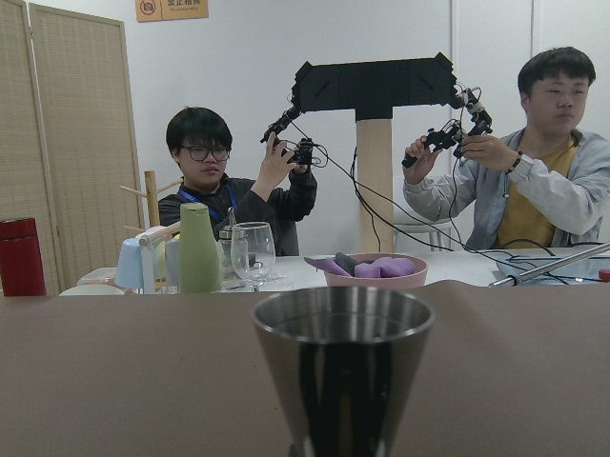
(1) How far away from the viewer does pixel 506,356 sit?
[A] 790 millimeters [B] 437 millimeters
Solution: [B]
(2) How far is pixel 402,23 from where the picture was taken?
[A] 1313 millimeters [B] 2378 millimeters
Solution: [B]
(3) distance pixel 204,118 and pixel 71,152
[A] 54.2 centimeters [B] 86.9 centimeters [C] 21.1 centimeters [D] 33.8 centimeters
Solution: [B]
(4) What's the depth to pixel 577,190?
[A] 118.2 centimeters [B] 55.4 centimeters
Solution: [A]
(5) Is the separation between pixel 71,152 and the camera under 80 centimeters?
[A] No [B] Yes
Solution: [A]
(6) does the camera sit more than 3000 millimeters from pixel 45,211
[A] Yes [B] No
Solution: [B]
